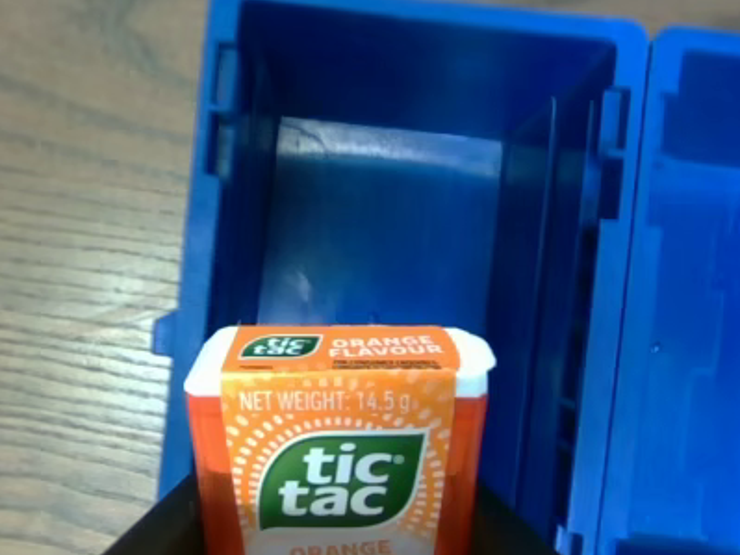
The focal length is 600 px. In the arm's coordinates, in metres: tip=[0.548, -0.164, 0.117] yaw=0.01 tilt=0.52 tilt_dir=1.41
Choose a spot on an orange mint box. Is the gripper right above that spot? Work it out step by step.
Orange mint box: pixel (344, 438)
Spot straight below the gripper: (326, 510)
Gap right in the image ≈ 0.001 m
Gap up in the image ≈ 0.017 m
Image right, in the arm's axes = (cos(yaw), sin(yaw)) = (cos(0.01), sin(0.01)) = (1.000, 0.010)
Image up, in the arm's axes = (-sin(yaw), cos(yaw)) = (-0.010, 1.000)
Move = gap right × image right + gap up × image up = 0.001 × (1.000, 0.010) + 0.017 × (-0.010, 1.000) = (0.001, 0.017) m
Goal = tip + move = (0.548, -0.164) + (0.001, 0.017) = (0.549, -0.147) m
Distance to move = √(0.001² + 0.017²) = 0.017 m
Lined up (within 0.02 m)? 0.017 < 0.02, so yes
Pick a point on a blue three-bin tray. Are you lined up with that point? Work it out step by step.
Blue three-bin tray: pixel (230, 173)
Spot straight below the gripper: (326, 510)
Gap right in the image ≈ -0.021 m
Gap up in the image ≈ 0.063 m
Image right, in the arm's axes = (cos(yaw), sin(yaw)) = (cos(0.01), sin(0.01)) = (1.000, 0.010)
Image up, in the arm's axes = (-sin(yaw), cos(yaw)) = (-0.010, 1.000)
Move = gap right × image right + gap up × image up = -0.021 × (1.000, 0.010) + 0.063 × (-0.010, 1.000) = (-0.022, 0.063) m
Goal = tip + move = (0.548, -0.164) + (-0.022, 0.063) = (0.526, -0.101) m
Distance to move = √((-0.022)² + 0.063²) = 0.067 m
Lined up (within 0.02 m)? 0.067 ≥ 0.02, so no
